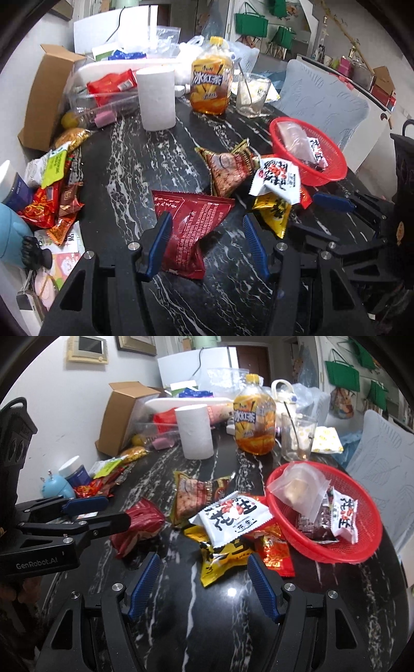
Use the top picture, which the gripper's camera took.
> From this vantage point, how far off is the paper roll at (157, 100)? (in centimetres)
Maybe 26.8 centimetres.
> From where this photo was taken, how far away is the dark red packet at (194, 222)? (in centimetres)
It's roughly 14.8 centimetres from the lens.
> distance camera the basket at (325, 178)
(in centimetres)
It's about 19.1 centimetres away.
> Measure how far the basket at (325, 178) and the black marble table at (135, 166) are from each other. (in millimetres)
I get 306 millimetres.
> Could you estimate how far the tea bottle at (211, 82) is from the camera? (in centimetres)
Depth: 31.9 centimetres.
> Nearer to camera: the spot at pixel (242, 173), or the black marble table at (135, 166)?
The nearer one is the spot at pixel (242, 173).
